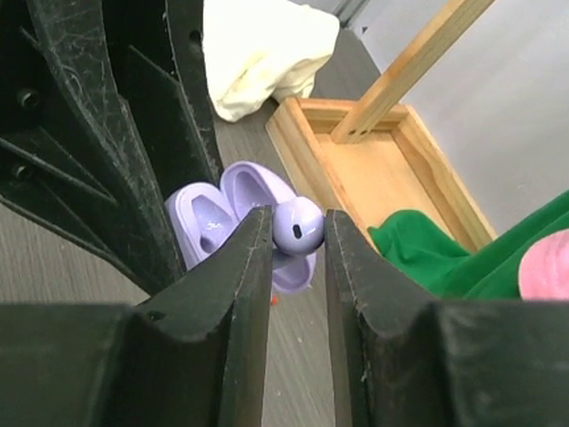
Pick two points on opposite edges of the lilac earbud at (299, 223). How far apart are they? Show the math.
Actual size: about 1.6 cm
Edges: (299, 197), (299, 255)
Apparent size = 255 - 197 = 58 px
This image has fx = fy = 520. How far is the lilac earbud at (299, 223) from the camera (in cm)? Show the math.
Depth = focal length * actual size / apparent size = 520 * 1.6 / 58 = 14.3 cm
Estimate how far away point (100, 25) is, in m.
0.151
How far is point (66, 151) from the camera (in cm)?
17.0
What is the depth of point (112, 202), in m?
0.165
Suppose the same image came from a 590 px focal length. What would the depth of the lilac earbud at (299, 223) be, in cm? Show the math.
Depth = focal length * actual size / apparent size = 590 * 1.6 / 58 = 16.3 cm
